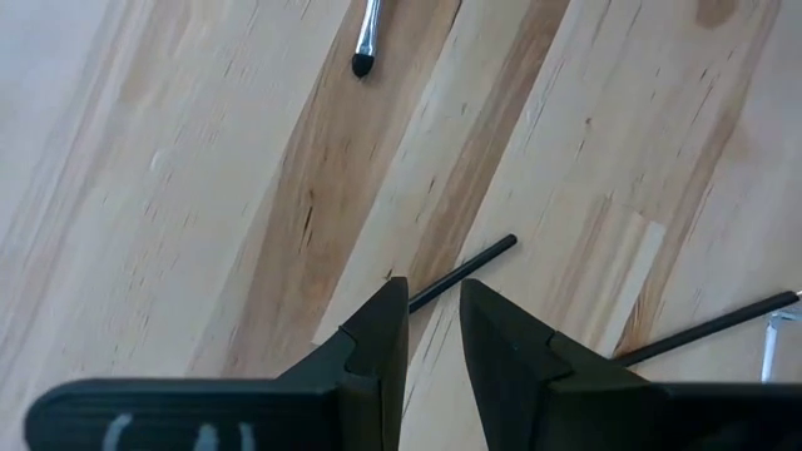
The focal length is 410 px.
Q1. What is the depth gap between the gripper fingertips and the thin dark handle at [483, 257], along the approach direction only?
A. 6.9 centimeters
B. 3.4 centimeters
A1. A

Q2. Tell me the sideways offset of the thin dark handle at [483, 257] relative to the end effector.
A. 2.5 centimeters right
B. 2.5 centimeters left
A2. A

